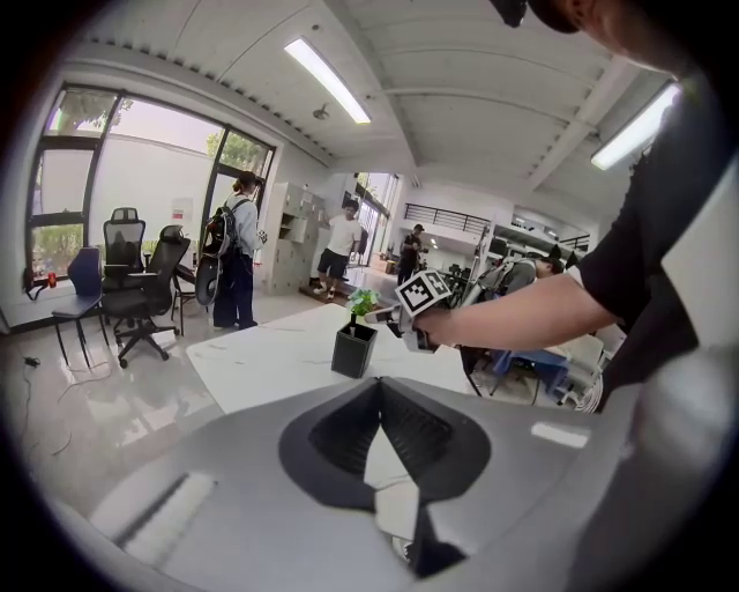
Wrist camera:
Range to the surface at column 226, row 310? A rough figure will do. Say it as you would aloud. one hundred forty-seven centimetres
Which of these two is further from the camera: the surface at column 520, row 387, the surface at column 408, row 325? the surface at column 520, row 387
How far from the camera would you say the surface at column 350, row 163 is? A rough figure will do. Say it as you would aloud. three hundred fifteen centimetres
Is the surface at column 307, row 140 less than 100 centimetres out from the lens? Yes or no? no
